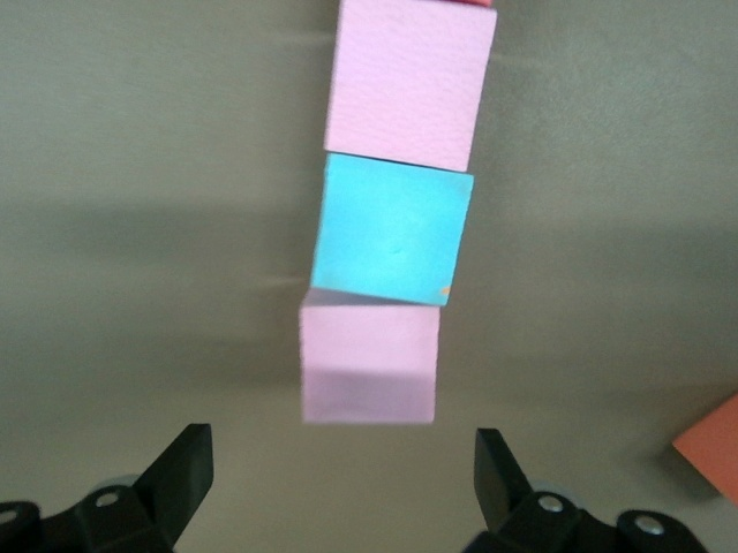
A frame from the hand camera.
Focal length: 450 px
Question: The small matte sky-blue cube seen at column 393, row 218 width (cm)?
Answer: 6.0cm

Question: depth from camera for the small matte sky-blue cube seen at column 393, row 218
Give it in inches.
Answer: 7.4in

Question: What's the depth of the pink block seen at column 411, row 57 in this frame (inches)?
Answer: 6.6in

